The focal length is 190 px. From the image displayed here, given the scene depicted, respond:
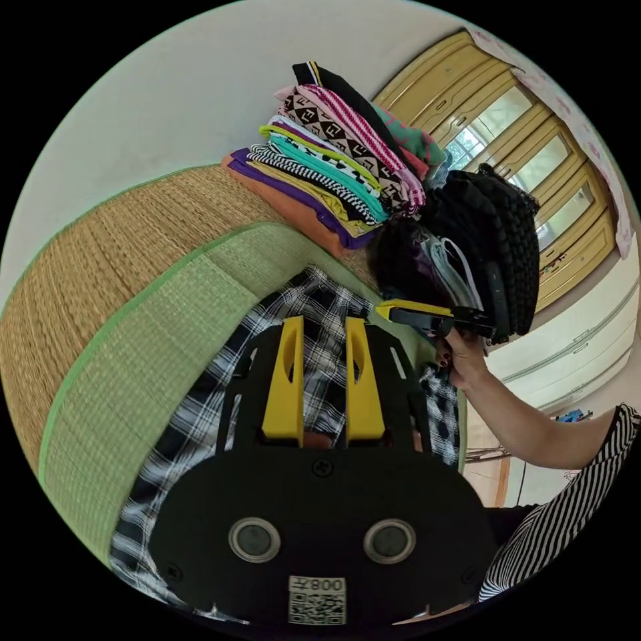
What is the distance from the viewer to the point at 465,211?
0.250 m

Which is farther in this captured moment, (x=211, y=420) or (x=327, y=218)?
(x=327, y=218)

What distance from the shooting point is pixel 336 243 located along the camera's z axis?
1.165 ft

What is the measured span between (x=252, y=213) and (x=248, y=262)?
0.137 meters

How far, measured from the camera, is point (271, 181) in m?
0.315

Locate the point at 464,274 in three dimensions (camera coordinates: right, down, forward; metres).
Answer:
(0.304, -0.110, 0.326)

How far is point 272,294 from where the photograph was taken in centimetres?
27.3

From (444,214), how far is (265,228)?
0.351 metres

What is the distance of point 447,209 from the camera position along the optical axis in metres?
0.273

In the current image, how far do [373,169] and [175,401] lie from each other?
1.523 ft

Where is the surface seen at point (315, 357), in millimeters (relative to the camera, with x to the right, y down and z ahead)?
(-10, 45, 268)

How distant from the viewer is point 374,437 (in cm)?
6.1

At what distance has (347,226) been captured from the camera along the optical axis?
1.130 ft

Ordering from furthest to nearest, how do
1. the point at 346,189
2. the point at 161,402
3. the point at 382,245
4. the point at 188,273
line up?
the point at 382,245 → the point at 346,189 → the point at 188,273 → the point at 161,402

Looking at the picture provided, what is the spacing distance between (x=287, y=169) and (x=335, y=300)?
0.956ft

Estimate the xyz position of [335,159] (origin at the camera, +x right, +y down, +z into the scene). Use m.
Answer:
(0.025, -0.324, 0.280)

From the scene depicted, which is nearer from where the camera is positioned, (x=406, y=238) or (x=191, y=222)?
(x=191, y=222)

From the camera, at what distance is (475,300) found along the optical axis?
34.8cm

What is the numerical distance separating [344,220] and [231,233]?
21.4 centimetres

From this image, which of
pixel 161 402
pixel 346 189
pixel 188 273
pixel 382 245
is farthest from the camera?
pixel 382 245

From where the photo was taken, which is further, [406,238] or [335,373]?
[406,238]

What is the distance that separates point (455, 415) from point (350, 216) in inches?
21.05

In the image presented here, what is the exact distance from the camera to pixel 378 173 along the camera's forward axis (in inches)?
10.61
